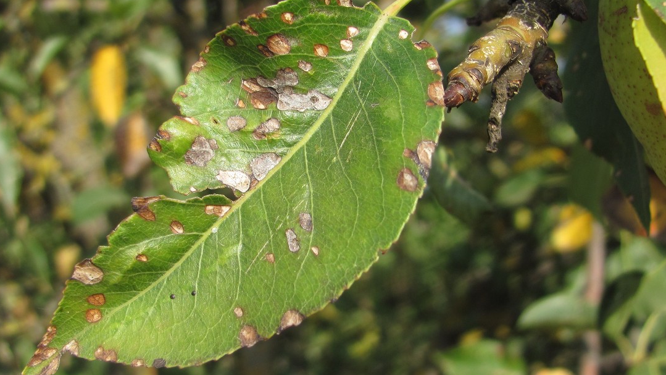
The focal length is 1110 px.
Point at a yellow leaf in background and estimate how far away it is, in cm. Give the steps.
Location: (108, 84)
Endpoints: (108, 46), (108, 125)
Apparent size = 125 - 46 = 79 px
Physical size ~ 4.1 cm
Distance = focal length * physical size / apparent size = 1110 * 4.1 / 79 = 57.6 cm
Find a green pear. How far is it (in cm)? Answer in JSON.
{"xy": [639, 88], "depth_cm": 20.1}
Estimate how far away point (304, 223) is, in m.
0.201
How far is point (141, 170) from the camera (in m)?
0.602
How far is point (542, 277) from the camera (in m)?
0.671
